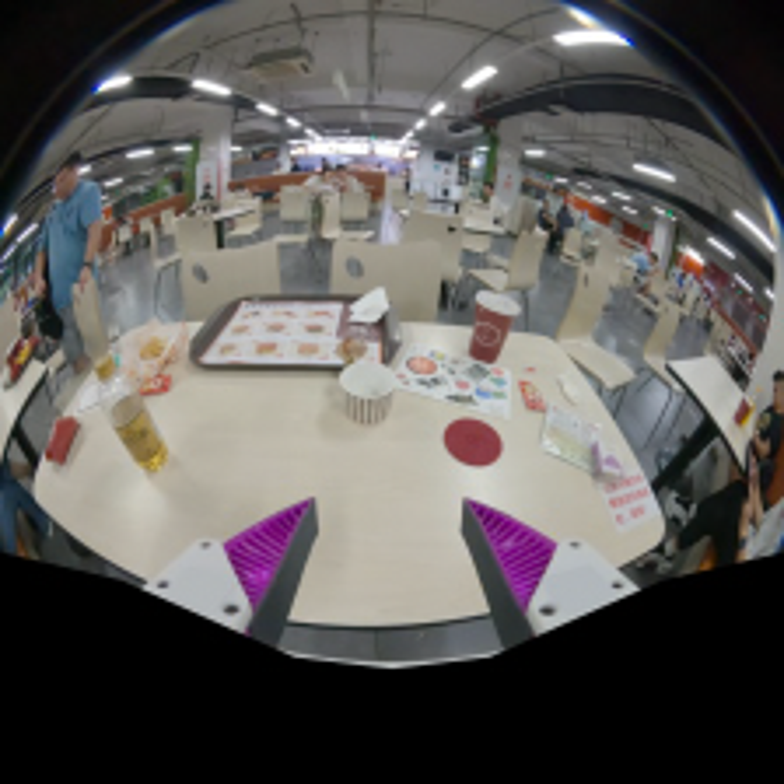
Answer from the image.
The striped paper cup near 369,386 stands six centimetres high.
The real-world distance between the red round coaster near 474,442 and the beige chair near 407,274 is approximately sixty-two centimetres.
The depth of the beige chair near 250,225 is two hundred ninety-six centimetres.
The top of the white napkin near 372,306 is four centimetres above the tabletop.
